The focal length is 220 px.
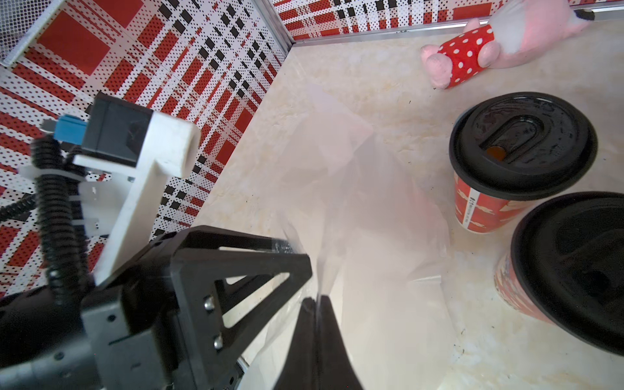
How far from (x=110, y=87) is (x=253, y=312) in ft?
1.842

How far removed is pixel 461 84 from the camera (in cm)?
39.7

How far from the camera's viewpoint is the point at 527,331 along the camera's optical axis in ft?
0.825

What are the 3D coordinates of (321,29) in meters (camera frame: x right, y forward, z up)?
(0.023, 0.658, 0.456)

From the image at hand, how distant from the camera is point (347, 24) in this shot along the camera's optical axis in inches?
24.10

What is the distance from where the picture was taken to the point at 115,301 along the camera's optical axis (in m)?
0.092

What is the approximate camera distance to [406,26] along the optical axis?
21.47 inches

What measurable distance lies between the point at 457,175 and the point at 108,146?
10.39 inches

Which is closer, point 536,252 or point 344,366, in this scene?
point 344,366

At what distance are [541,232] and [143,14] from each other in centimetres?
70.4

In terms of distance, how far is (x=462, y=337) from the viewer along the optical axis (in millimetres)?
274

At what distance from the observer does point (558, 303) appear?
13.0cm

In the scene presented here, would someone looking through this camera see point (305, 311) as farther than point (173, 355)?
No

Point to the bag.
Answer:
[354,202]

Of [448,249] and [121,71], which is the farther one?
[121,71]

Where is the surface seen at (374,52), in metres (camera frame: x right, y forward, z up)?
(0.146, 0.527, 0.313)

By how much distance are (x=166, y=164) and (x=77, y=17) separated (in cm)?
51.7

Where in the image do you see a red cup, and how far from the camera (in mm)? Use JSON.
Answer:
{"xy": [522, 145], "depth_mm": 166}

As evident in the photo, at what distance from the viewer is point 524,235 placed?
0.152 metres
